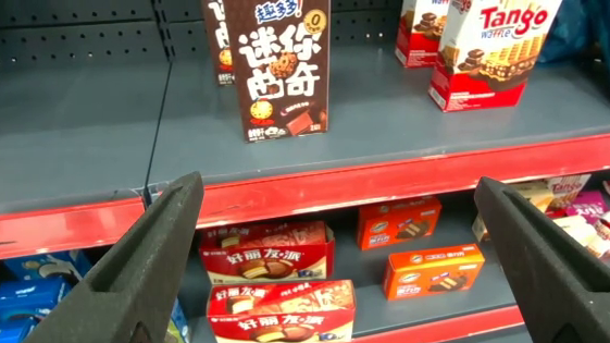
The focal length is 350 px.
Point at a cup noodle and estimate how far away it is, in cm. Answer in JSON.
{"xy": [496, 31], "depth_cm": 38.1}
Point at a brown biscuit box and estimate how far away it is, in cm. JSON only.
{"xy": [278, 27], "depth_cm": 31.5}
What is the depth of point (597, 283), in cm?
8.2
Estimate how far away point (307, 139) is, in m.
0.382
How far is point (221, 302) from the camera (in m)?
0.574
